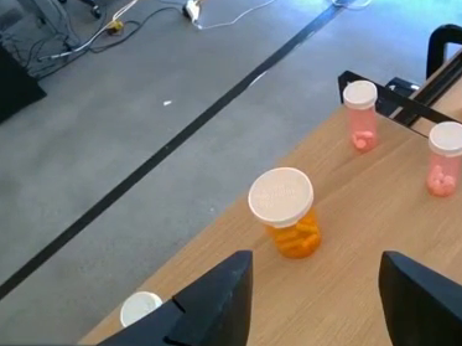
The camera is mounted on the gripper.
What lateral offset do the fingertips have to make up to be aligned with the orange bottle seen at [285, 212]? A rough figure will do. Left by 6 mm.
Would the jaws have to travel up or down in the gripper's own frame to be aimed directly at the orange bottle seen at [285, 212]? Down.
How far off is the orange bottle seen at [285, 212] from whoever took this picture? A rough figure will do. Roughly 273 mm.
